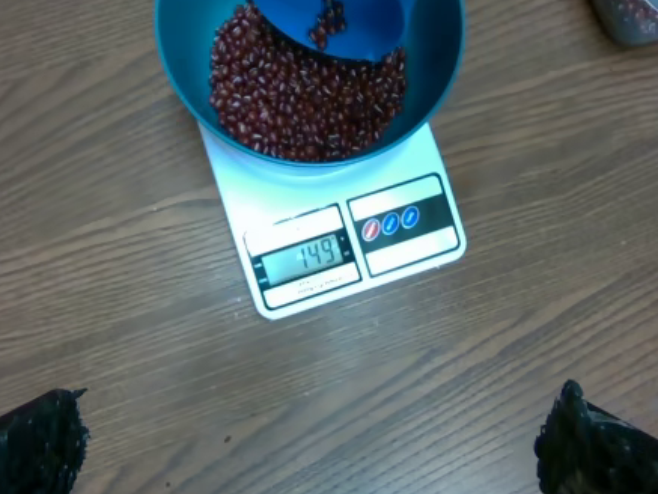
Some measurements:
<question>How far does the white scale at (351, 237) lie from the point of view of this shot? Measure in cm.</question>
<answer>About 34 cm</answer>
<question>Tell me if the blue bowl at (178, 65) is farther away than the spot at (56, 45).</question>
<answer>No</answer>
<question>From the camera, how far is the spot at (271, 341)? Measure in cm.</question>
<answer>About 34 cm</answer>
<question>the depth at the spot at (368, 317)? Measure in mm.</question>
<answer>About 350 mm</answer>
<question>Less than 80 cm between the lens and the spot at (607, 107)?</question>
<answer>Yes</answer>
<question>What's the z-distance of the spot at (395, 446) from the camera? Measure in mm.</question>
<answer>About 341 mm</answer>
